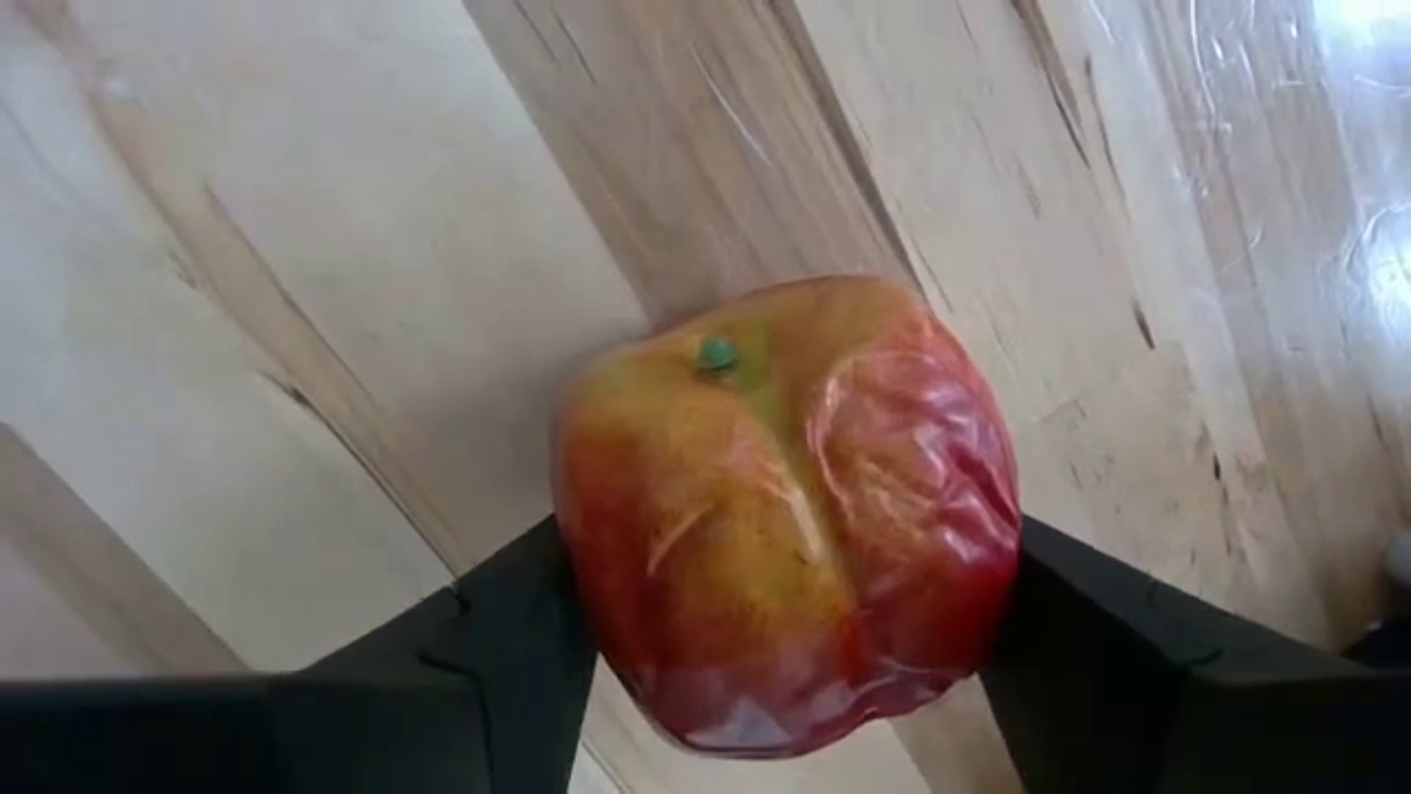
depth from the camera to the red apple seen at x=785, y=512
Maybe 7.5 cm.
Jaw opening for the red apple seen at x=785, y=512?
5.3 cm, roughly.
